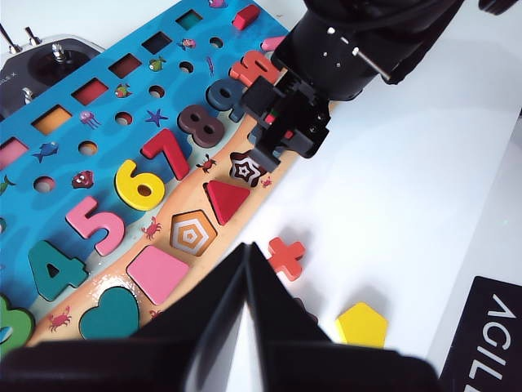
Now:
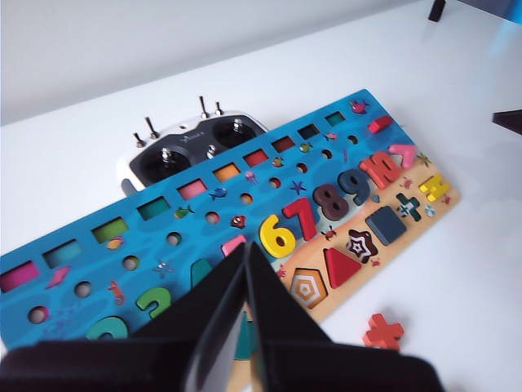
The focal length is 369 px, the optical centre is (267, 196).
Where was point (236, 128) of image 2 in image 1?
[59, 58]
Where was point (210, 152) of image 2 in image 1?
[26, 97]
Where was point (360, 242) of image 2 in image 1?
[246, 164]
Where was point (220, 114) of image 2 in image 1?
[36, 44]
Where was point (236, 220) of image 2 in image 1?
[79, 178]
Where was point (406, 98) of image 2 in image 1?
out of view
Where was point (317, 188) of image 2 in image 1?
[181, 113]
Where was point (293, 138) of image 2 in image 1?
[137, 55]
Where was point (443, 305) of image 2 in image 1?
[344, 210]
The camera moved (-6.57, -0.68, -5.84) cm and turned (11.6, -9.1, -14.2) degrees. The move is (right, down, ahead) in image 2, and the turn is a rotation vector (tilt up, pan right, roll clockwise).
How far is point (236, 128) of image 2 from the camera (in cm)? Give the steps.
Same point in image 1: (59, 58)
Lens distortion: small
Without the rotation = (59, 58) rotated by (-11.6, 9.1, 14.2) degrees = (166, 110)
Parallax in x = 166 - 236 = -70 px
Pixels from centre = 166 - 267 = -101 px
Depth = (focal length * move right - pixels from centre * move ahead) / parallax = (369 * (-6.57) - (-101) * (-5.84)) / (-70) = (-2424.33 - 589.84) / (-70) = -3014.17 / (-70) = 43.1 cm
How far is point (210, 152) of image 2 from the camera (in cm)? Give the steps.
Same point in image 1: (26, 97)
Lens distortion: small
Without the rotation = (26, 97) rotated by (-11.6, 9.1, 14.2) degrees = (129, 136)
Parallax in x = 129 - 210 = -81 px
Pixels from centre = 129 - 267 = -138 px
Depth = (focal length * move right - pixels from centre * move ahead) / parallax = (369 * (-6.57) - (-138) * (-5.84)) / (-81) = (-2424.33 - 805.92) / (-81) = -3230.25 / (-81) = 39.9 cm
